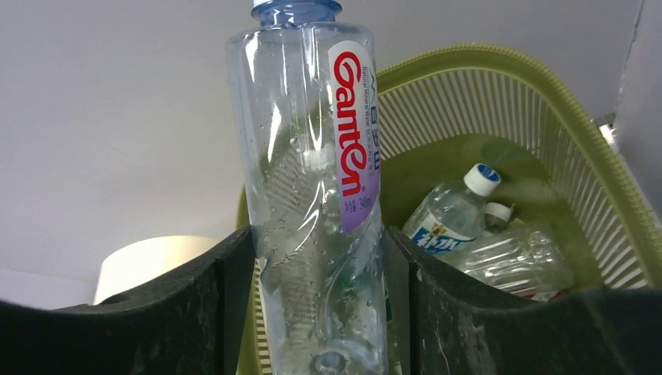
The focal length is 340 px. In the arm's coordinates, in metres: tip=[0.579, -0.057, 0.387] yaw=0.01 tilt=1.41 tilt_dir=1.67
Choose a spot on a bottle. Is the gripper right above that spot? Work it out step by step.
Bottle: pixel (300, 58)
Where the gripper would land: (318, 231)
Gap right in the picture: about 0.027 m (measured in the arm's xy plane; from this camera angle, the point appears left of the landing spot)
Gap up in the picture: about 0.040 m
Picture right, in the arm's axes = (cos(yaw), sin(yaw)) = (cos(0.01), sin(0.01)) = (1.000, 0.010)
Picture up, in the arm's axes = (-sin(yaw), cos(yaw)) = (-0.010, 1.000)
Move = gap right * picture right + gap up * picture up = 0.027 * (1.000, 0.010) + 0.040 * (-0.010, 1.000) = (0.027, 0.040) m
New position = tip + move = (0.579, -0.057) + (0.027, 0.040) = (0.606, -0.017) m
Length of the move = sqrt(0.027^2 + 0.040^2) = 0.048 m
Lined up (within 0.02 m)? 0.048 >= 0.02, so no
